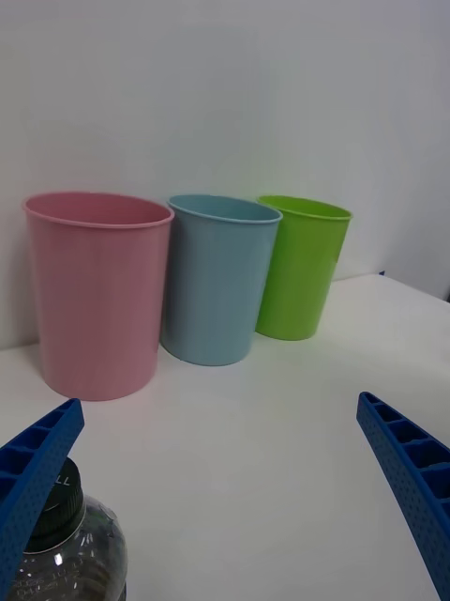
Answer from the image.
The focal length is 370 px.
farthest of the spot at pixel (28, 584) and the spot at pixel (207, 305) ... The spot at pixel (207, 305)
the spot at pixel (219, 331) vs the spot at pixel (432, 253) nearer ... The spot at pixel (219, 331)
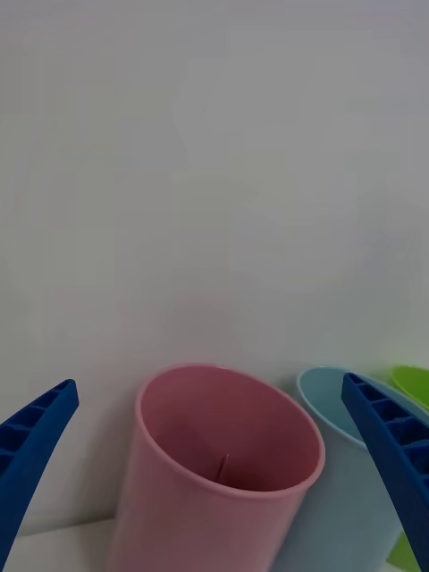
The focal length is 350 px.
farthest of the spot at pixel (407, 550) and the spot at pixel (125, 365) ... The spot at pixel (407, 550)
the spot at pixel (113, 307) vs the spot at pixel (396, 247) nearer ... The spot at pixel (113, 307)
